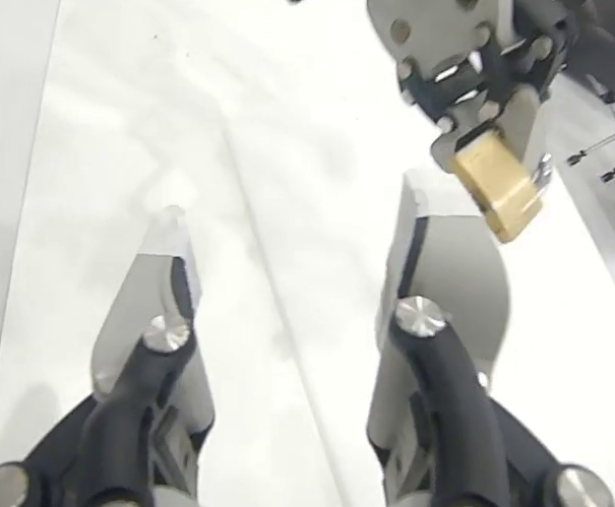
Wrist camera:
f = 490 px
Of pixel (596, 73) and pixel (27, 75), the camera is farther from pixel (596, 73).
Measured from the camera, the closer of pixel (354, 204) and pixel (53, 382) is pixel (53, 382).
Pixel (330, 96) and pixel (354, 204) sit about 12.0 cm from each other.
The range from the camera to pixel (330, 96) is 43.8 cm.
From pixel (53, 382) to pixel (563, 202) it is 59.5 cm.
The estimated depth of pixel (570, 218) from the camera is 59.5 cm.
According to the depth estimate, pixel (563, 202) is 60.6 cm from the camera.
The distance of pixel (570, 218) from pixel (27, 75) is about 124.3 cm.
